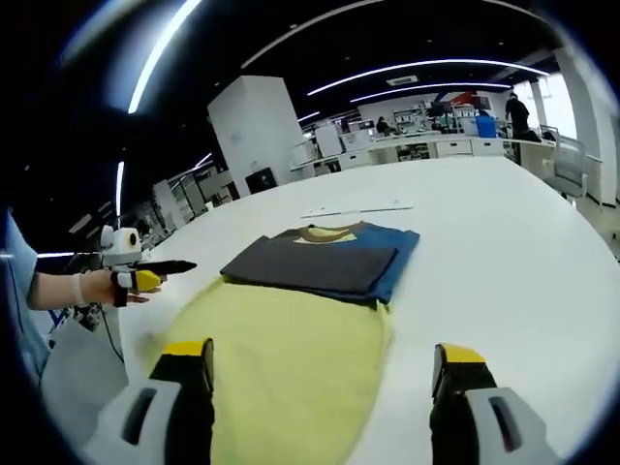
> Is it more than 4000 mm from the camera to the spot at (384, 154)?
No
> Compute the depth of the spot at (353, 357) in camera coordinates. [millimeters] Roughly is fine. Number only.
161
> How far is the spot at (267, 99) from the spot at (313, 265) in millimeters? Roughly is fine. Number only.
3189
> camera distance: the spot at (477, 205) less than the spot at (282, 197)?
Yes
